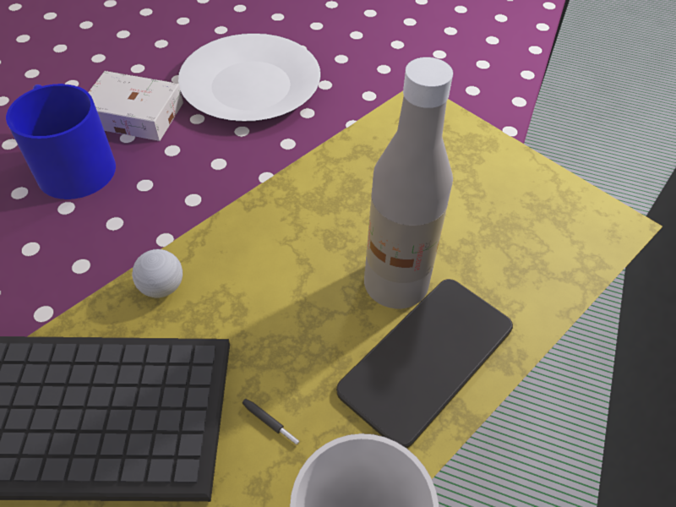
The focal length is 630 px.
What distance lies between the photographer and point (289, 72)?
76.8cm

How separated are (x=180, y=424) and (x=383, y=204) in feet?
0.746

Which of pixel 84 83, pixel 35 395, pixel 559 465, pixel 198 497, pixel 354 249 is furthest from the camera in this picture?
pixel 559 465

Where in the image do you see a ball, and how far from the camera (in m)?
(157,273), 0.539 m

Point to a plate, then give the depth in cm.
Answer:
[249,77], 76.4 cm

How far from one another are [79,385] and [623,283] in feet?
3.995

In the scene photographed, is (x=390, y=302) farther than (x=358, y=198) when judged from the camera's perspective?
No

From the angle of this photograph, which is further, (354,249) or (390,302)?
(354,249)

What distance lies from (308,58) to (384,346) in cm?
39.9

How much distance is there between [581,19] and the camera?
202.9 centimetres

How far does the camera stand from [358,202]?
2.118 feet

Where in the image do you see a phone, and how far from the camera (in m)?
(423,362), 0.525 m

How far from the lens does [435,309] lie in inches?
21.94

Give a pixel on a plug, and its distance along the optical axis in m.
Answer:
(269, 420), 0.493 m

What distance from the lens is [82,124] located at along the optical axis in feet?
1.940

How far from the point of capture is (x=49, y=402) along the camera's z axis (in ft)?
1.602

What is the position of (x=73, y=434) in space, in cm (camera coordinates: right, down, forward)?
(-19.8, 13.6, 47.3)

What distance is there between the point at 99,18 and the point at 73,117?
258 mm

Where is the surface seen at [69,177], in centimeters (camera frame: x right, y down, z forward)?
(-26.3, -7.4, 62.0)

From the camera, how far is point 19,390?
1.620ft

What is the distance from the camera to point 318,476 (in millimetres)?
388
